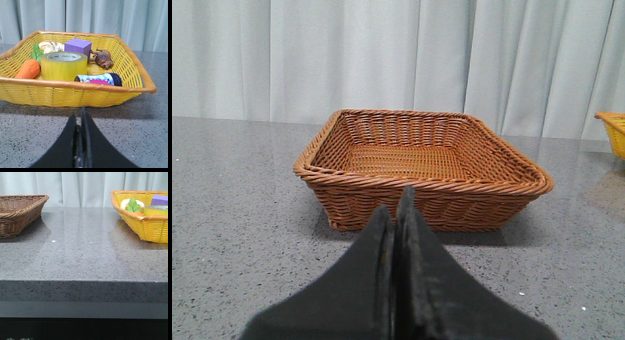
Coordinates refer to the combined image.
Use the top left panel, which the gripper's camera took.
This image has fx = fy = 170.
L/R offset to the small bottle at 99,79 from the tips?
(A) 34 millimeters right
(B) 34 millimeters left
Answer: A
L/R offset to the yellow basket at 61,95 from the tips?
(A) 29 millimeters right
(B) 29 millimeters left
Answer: B
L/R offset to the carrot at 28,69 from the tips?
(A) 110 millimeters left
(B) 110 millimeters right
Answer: A
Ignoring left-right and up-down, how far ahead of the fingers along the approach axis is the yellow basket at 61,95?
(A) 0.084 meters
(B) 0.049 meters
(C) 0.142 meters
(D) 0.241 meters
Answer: C
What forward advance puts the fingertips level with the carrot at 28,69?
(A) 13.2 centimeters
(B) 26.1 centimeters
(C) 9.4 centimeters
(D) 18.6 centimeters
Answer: B
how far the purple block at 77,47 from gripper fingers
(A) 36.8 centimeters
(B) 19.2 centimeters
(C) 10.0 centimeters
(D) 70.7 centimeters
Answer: A
